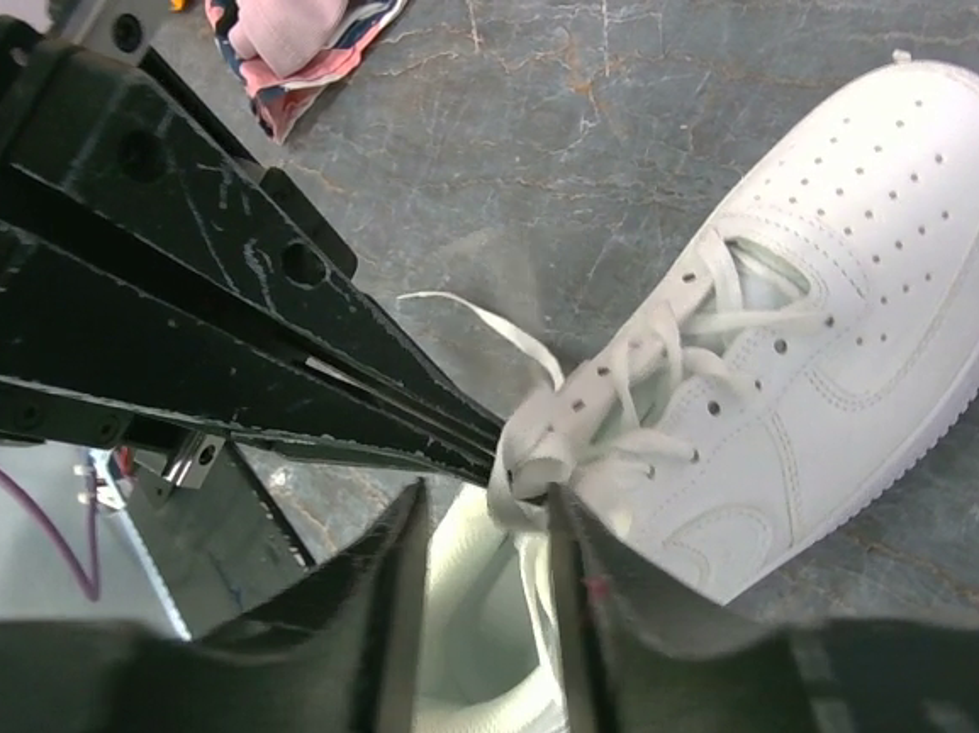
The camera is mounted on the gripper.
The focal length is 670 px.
Input: If this photo were printed across a two-page spread, which page would the shoe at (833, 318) be on, left or right?
Output: Right.
Input: If the two vertical halves of the frame changed places, would the shoe be found to the left of the centre line?
Output: Yes.
